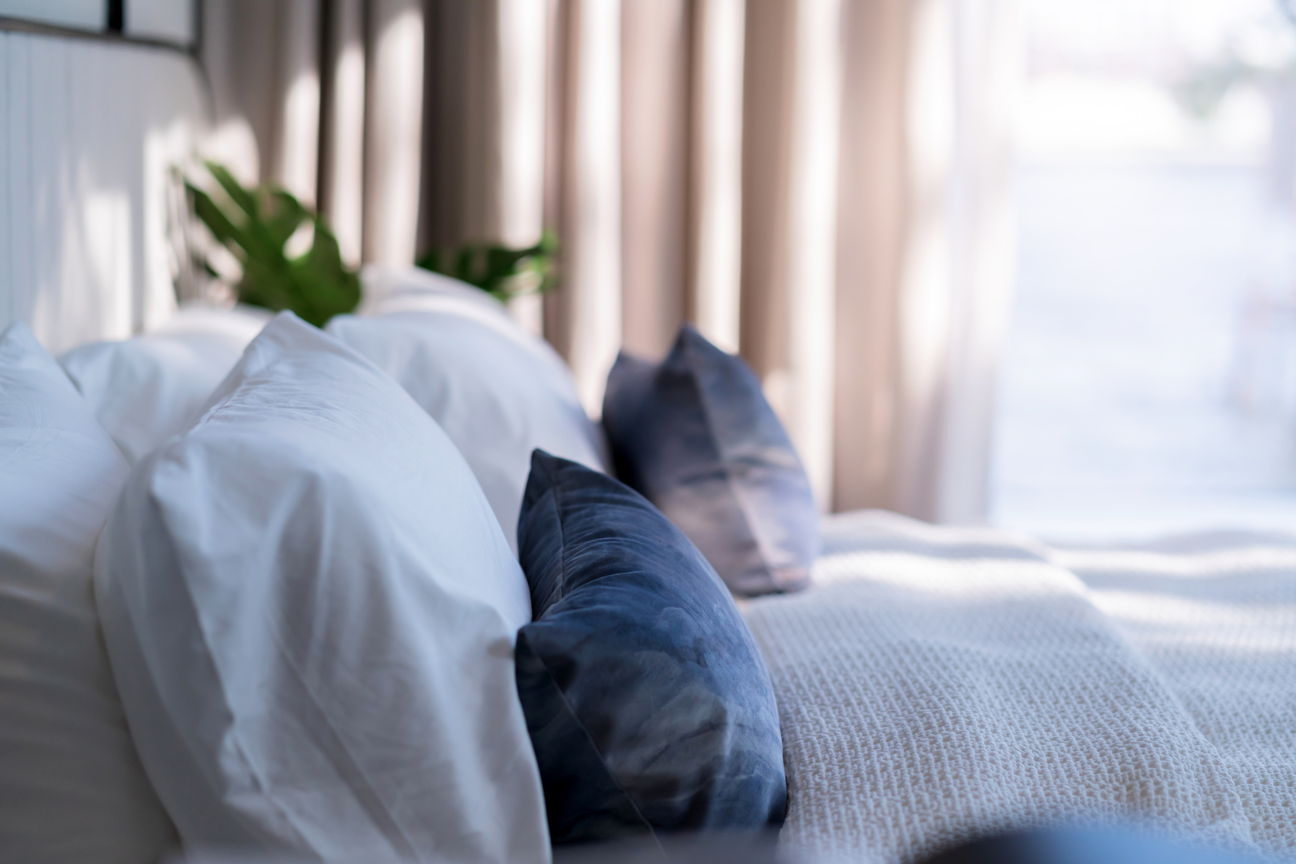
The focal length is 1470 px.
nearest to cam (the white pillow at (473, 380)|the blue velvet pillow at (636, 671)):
the blue velvet pillow
